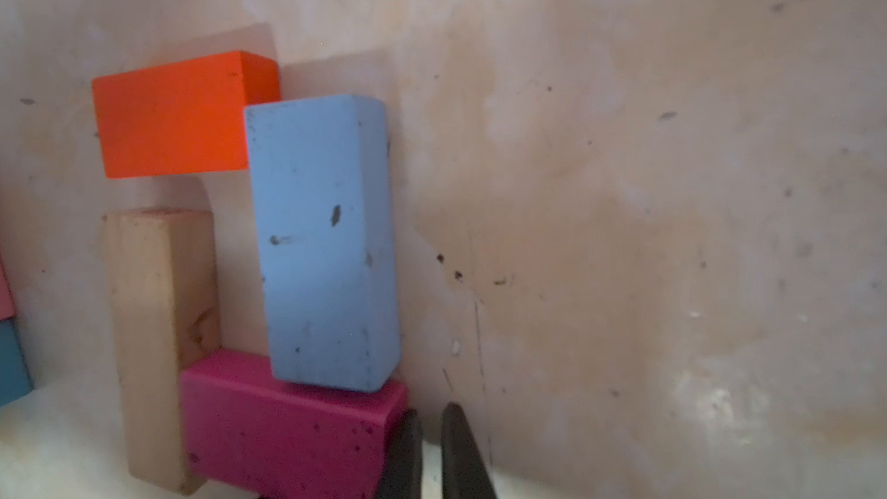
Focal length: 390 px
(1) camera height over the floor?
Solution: about 0.088 m
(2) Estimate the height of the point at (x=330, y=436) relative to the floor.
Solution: about 0.015 m
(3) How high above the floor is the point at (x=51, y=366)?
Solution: about 0.000 m
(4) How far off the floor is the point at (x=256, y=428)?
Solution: about 0.015 m
